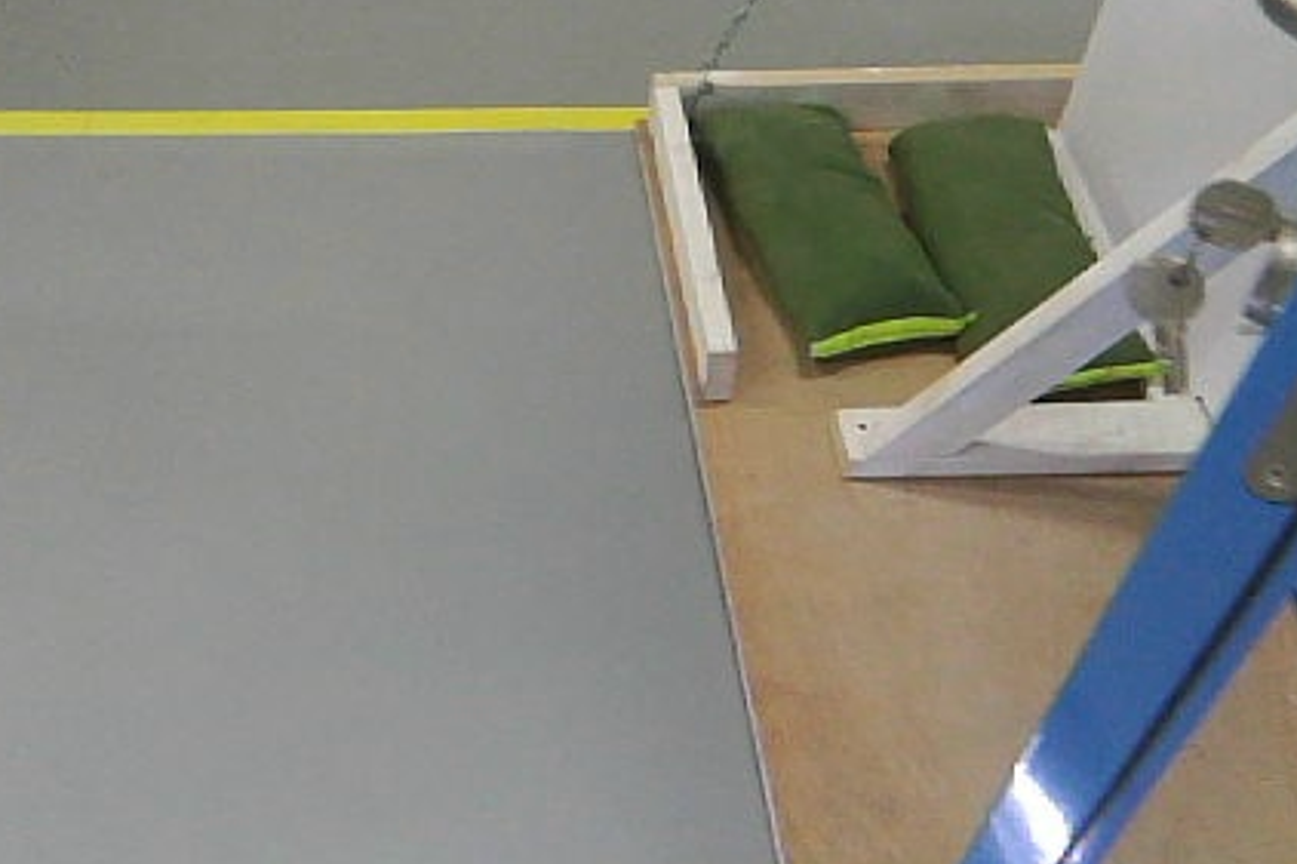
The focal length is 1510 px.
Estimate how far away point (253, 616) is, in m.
1.59
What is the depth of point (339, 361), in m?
1.84
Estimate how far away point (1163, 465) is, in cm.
167.0
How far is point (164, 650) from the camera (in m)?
1.56
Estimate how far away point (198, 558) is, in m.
1.64
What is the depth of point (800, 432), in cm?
171.3
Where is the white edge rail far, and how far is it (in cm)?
(871, 96), 206.9 cm
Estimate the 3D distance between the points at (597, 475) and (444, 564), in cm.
21.4
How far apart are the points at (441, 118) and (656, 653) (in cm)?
95.7
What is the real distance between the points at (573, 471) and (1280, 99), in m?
0.81
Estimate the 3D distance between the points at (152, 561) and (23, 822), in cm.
31.6
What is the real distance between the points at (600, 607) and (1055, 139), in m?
1.01
